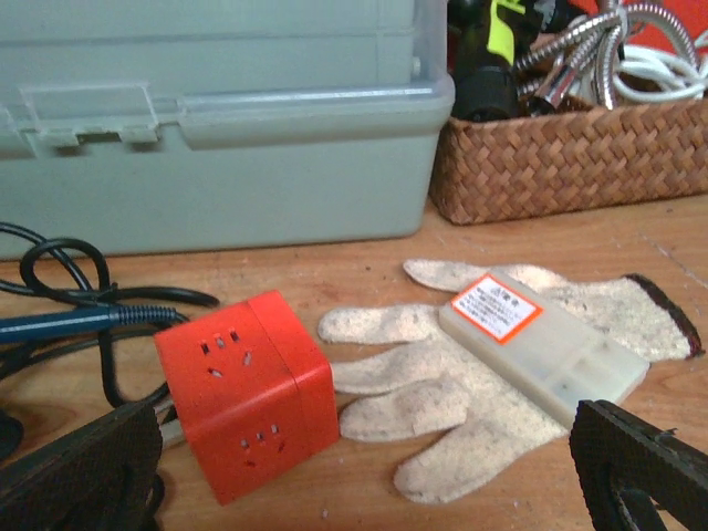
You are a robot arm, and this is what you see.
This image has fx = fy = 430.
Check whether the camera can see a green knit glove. No
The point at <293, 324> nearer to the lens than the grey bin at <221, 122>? Yes
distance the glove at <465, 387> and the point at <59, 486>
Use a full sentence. Measured in 3D, the distance from the glove at <465, 387> to the point at <59, 486> is 18.9 centimeters.
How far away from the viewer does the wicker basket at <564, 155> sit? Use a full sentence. Along the camera's viewing axis, the wicker basket at <564, 155> is 32.1 centimeters out.
